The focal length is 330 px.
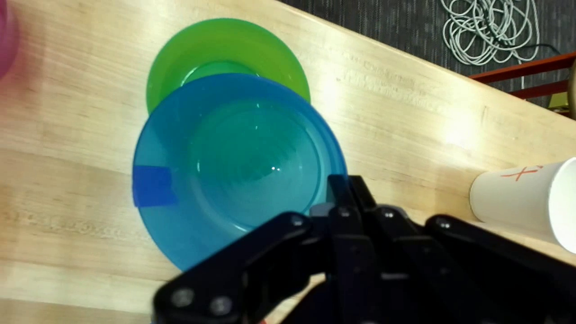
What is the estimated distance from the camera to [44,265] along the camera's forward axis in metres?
0.248

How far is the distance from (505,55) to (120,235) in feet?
6.286

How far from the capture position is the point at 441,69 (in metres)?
0.354

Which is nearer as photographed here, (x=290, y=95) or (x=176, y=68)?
(x=290, y=95)

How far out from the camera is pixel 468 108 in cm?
36.3

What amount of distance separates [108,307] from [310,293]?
240 millimetres

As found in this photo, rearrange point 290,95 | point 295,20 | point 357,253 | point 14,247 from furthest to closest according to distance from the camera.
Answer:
point 295,20 > point 14,247 > point 290,95 > point 357,253

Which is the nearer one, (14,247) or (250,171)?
(250,171)

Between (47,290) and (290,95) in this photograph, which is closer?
(290,95)

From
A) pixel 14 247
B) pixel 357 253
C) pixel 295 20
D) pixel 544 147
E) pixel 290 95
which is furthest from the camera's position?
pixel 544 147

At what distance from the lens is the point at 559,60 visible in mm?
954

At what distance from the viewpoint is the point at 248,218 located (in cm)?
20.2

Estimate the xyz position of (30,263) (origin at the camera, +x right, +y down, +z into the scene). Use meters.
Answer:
(-0.192, 0.076, 0.246)

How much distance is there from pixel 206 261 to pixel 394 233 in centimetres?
6.2

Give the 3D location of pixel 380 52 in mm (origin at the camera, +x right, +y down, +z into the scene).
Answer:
(92, -110, 332)

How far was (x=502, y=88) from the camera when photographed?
1.641 m

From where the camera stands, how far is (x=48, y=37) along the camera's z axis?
250 millimetres

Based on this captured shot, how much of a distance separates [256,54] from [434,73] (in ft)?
0.634

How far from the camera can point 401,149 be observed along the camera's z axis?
33.8 centimetres

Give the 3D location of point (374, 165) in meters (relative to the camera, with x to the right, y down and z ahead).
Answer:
(0.086, 0.004, 0.329)

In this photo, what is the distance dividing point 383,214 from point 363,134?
20.9 cm

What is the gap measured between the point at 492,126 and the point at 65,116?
418 mm

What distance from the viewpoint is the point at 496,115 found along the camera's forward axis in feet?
1.227
